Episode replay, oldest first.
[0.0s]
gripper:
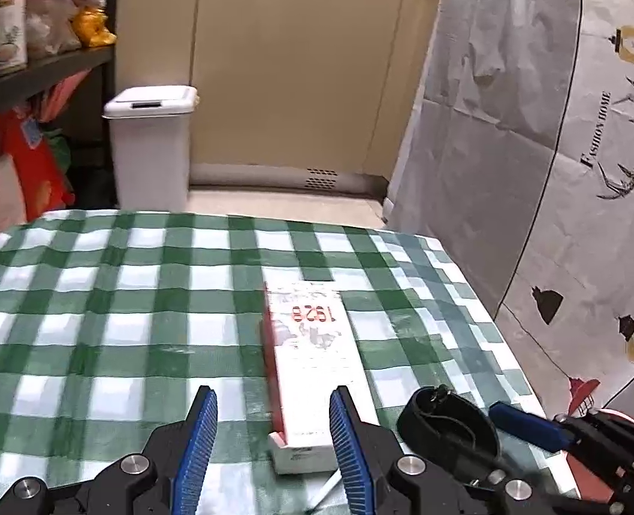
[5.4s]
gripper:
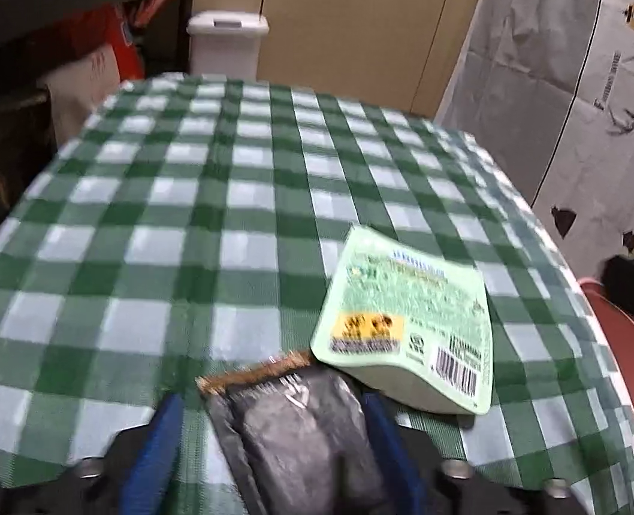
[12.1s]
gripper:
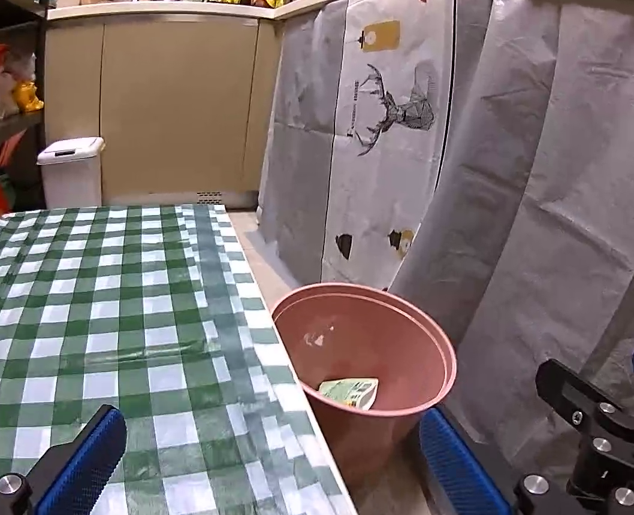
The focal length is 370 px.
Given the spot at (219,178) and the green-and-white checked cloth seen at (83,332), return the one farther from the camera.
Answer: The spot at (219,178).
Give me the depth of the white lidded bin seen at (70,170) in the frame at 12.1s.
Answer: Approximately 89.6 centimetres.
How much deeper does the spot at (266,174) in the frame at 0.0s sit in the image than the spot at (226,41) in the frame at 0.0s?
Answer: Approximately 28.9 centimetres.
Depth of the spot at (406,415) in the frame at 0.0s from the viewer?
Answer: Approximately 20.1 centimetres.
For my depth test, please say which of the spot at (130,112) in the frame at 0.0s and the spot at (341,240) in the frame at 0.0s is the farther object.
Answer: The spot at (130,112) in the frame at 0.0s.
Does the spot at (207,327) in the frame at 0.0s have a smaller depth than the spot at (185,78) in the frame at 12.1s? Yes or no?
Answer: Yes.
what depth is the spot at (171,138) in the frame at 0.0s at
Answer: Approximately 72.3 centimetres.
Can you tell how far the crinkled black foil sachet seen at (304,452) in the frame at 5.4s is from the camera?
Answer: Approximately 13.3 centimetres.
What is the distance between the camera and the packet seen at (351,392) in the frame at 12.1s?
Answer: Approximately 52.9 centimetres.
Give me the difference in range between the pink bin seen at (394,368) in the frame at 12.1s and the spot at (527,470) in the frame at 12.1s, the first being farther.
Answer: Approximately 19.6 centimetres.
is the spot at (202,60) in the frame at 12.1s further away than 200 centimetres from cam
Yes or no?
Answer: No.
